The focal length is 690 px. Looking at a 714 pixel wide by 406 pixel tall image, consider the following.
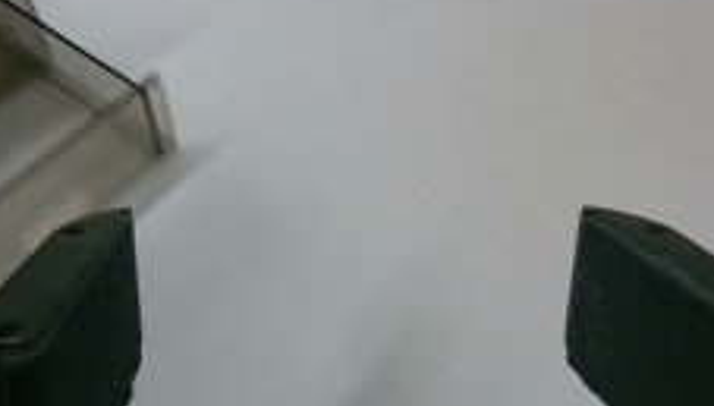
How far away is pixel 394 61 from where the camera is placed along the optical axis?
0.773 ft

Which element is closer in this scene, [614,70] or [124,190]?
[124,190]

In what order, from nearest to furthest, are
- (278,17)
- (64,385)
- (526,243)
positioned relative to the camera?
(64,385), (526,243), (278,17)

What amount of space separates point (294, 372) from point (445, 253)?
53 mm

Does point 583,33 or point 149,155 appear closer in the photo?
point 149,155

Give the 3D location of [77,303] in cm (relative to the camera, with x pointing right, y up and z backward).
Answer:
(-3.1, -1.1, -7.4)

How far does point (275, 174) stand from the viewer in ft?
0.665

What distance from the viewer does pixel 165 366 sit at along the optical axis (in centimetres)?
16.5

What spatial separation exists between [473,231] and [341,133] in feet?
0.170

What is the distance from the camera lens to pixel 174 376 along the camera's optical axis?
0.163 m

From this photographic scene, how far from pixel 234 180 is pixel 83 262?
122mm

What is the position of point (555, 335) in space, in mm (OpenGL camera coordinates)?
(49, -33, -174)

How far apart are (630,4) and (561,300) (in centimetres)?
13.3

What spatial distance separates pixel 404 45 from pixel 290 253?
3.71 inches

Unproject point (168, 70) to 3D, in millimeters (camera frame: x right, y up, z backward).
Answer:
(-65, 46, -231)

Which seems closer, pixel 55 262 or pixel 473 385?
pixel 55 262

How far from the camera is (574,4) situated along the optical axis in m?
0.258

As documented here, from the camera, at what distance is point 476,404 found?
0.162 metres

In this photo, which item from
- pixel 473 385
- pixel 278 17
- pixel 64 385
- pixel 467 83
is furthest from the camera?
pixel 278 17

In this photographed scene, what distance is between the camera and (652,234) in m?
0.092

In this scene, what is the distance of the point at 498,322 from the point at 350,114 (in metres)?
0.082

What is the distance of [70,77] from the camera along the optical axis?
21.9 centimetres

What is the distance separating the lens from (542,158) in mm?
209
